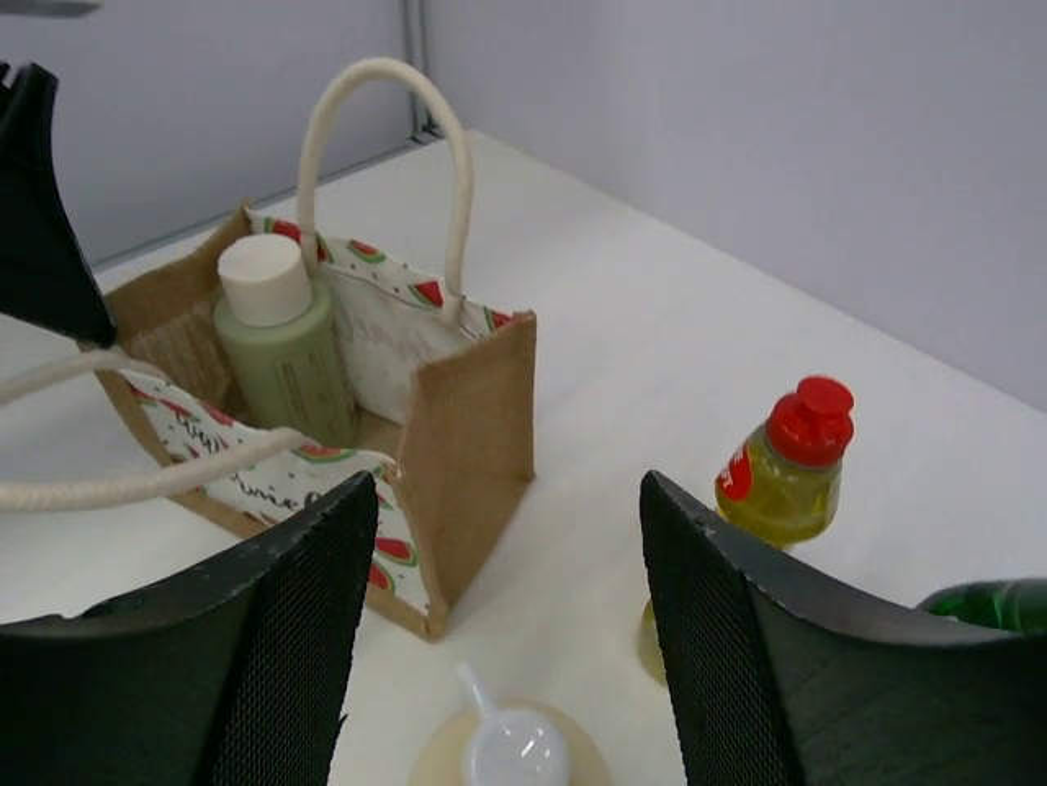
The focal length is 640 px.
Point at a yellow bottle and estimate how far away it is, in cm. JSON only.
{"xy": [790, 472], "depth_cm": 24.6}
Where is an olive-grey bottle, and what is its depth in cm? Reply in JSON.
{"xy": [282, 349], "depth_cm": 37.9}
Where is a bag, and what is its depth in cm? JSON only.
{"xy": [468, 428], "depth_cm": 35.5}
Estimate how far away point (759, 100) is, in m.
0.557
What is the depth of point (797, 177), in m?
0.568
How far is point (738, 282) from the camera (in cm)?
63.1
